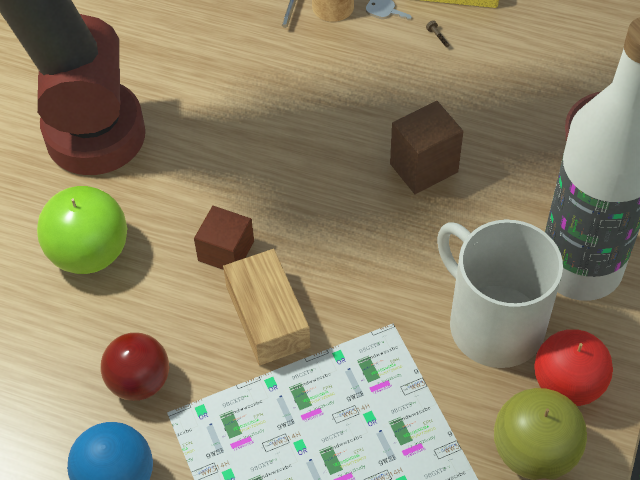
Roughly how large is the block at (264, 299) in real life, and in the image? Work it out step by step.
Real size: about 9.3 cm
Endpoints: (247, 257), (287, 355)
Size in pixels = sqrt((287 - 247)^2 + (355 - 257)^2) = 106 px
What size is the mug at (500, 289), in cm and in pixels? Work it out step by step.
Real size: about 12.9 cm
Endpoints: (498, 220), (504, 367)
Size in pixels = sqrt((504 - 498)^2 + (367 - 220)^2) = 147 px
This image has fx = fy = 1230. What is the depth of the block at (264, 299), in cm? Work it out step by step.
Distance = focal length * real size / size in pixels = 1230 * 9.3 / 106 = 107.9 cm
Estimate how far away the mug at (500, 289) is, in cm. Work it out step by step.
Distance = focal length * real size / size in pixels = 1230 * 12.9 / 147 = 107.9 cm
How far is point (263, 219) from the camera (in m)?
1.14
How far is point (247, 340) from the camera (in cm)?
106.8
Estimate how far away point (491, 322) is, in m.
0.99
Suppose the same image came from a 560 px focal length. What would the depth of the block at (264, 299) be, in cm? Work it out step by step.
Distance = focal length * real size / size in pixels = 560 * 9.3 / 106 = 49.1 cm
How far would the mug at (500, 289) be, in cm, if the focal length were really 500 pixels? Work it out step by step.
Distance = focal length * real size / size in pixels = 500 * 12.9 / 147 = 43.9 cm
